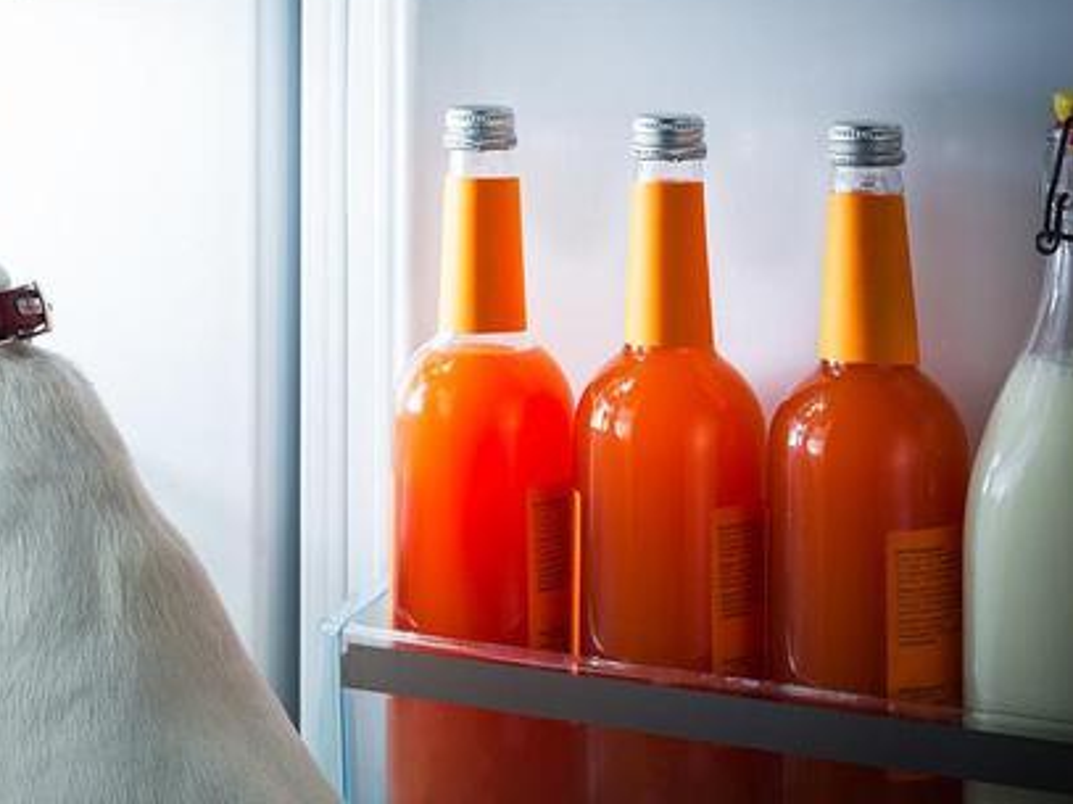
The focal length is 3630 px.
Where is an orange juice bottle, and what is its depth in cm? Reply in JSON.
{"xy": [866, 486], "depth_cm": 139.1}
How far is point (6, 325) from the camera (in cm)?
139.8
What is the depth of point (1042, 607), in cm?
135.3
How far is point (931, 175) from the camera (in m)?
1.466
